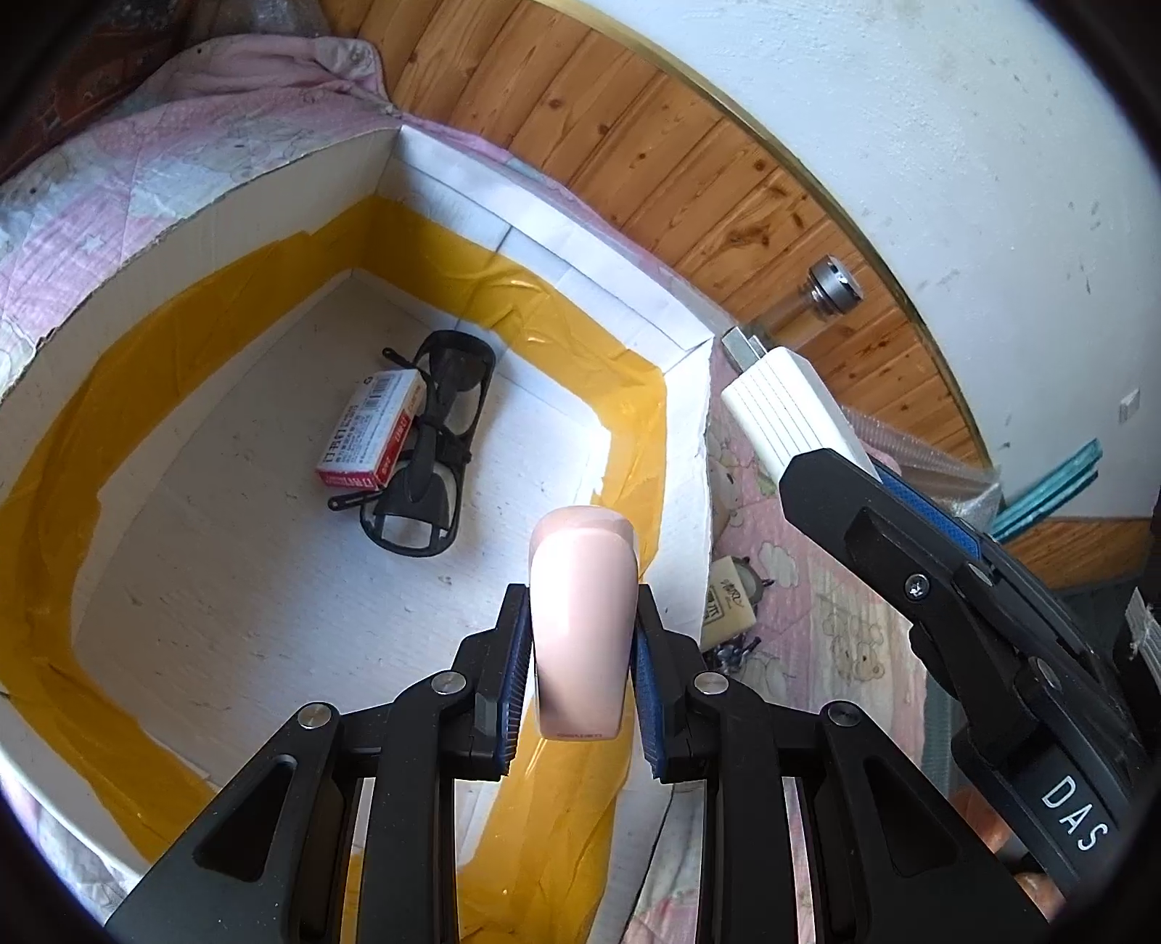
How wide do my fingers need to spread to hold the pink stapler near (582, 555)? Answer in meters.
The pink stapler near (582, 555): about 0.022 m.
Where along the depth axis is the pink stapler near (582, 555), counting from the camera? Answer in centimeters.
Depth: 9.2 cm.
